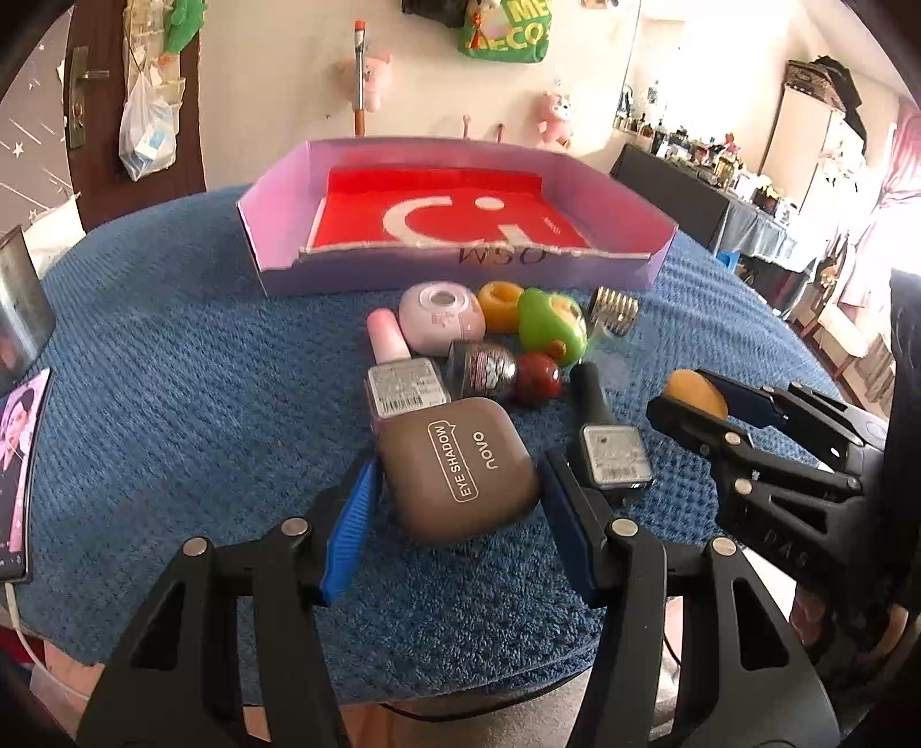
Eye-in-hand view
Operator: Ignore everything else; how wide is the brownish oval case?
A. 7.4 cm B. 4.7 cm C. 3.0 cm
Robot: B. 4.7 cm
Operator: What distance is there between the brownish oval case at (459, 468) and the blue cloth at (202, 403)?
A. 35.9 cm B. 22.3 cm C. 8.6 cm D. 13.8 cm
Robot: D. 13.8 cm
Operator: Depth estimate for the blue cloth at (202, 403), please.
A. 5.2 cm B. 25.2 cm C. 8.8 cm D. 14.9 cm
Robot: D. 14.9 cm
